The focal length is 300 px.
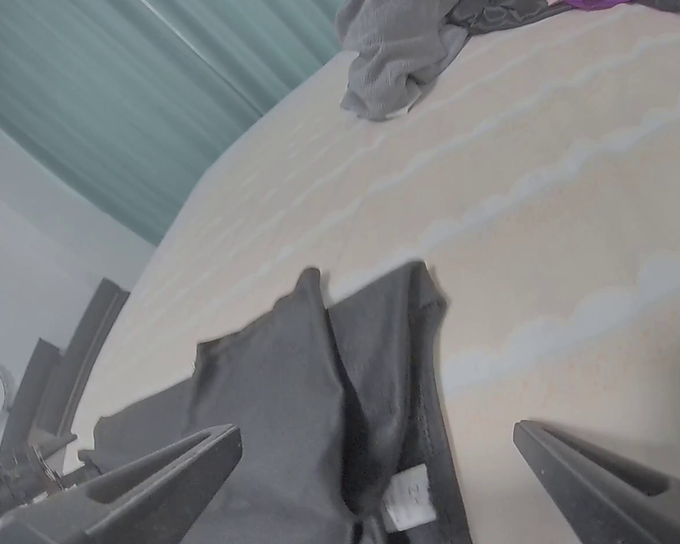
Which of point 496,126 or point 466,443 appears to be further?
point 496,126

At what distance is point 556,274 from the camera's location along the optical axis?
0.10 metres

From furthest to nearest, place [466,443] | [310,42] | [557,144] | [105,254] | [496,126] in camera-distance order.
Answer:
[105,254] > [310,42] > [496,126] > [557,144] > [466,443]

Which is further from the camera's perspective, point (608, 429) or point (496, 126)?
point (496, 126)

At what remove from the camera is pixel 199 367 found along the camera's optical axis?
0.24 m

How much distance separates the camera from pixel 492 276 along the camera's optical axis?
0.12 m

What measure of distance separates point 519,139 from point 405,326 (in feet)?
0.44

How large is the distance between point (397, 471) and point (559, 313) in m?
0.09

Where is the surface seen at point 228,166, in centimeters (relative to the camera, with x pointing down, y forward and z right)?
(-33.9, 92.6, -36.1)

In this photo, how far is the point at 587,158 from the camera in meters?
0.12

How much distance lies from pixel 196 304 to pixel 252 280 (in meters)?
0.14

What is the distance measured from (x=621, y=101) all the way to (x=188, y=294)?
0.51 m

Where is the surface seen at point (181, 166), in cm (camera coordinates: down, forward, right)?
(-72.0, 190.2, -109.5)

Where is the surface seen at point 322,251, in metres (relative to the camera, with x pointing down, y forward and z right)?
(-0.015, 0.227, -0.013)

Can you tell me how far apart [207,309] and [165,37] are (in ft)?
5.79

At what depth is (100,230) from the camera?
2124 mm

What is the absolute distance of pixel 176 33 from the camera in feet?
4.03

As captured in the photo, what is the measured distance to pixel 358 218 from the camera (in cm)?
22.1

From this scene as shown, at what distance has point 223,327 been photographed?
27.5 cm

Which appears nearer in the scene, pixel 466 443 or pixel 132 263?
pixel 466 443

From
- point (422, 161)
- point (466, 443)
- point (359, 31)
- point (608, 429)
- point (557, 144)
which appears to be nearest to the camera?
point (608, 429)

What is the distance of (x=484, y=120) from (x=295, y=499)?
258 millimetres

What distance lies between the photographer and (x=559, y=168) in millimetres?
126
